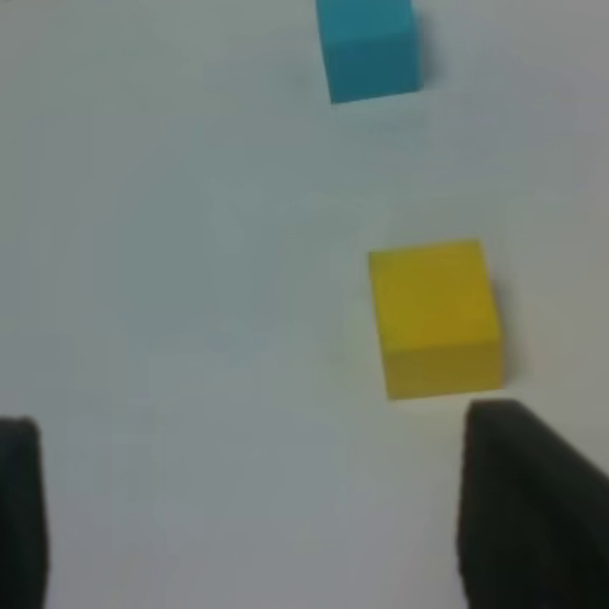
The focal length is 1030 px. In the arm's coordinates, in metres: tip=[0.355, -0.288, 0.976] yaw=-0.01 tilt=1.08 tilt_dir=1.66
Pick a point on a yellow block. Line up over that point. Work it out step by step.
Yellow block: at (431, 290)
Where the gripper would land: below the picture
Error right in the picture ≈ 0.042 m
Error up in the picture ≈ 0.151 m
Picture right, in the arm's axes = (cos(yaw), sin(yaw)) = (cos(-0.01), sin(-0.01)) = (1.000, -0.010)
Picture up, in the arm's axes = (-sin(yaw), cos(yaw)) = (0.010, 1.000)
Move = error right · picture right + error up · picture up = 0.042 · (1.000, -0.010) + 0.151 · (0.010, 1.000) = (0.044, 0.151) m
New position = tip + move = (0.355, -0.288) + (0.044, 0.151) = (0.399, -0.137) m
Distance to move = √(0.044² + 0.151²) = 0.157 m
Lined up before the move (within 0.02 m)? 0.157 ≥ 0.02, so no
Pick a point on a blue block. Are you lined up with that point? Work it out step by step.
Blue block: at (366, 12)
Where the gripper would land: below the picture
Error right in the picture ≈ 0.034 m
Error up in the picture ≈ 0.285 m
Picture right, in the arm's axes = (cos(yaw), sin(yaw)) = (cos(-0.01), sin(-0.01)) = (1.000, -0.010)
Picture up, in the arm's axes = (-sin(yaw), cos(yaw)) = (0.010, 1.000)
Move = error right · picture right + error up · picture up = 0.034 · (1.000, -0.010) + 0.285 · (0.010, 1.000) = (0.037, 0.285) m
New position = tip + move = (0.355, -0.288) + (0.037, 0.285) = (0.392, -0.003) m
Distance to move = √(0.037² + 0.285²) = 0.287 m
Lined up (within 0.02 m)? 0.287 ≥ 0.02, so no
